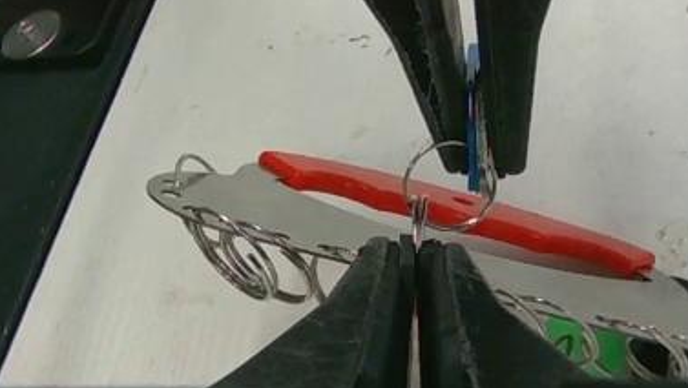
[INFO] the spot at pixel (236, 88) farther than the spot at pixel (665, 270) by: 10.2 centimetres
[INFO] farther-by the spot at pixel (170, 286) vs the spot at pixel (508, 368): 19.9 centimetres
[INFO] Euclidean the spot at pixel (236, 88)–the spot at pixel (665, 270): 18.4 centimetres
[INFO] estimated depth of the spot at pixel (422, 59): 12.6 centimetres
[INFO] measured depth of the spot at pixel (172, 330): 27.4 centimetres
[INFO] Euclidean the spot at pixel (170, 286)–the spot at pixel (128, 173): 6.0 centimetres
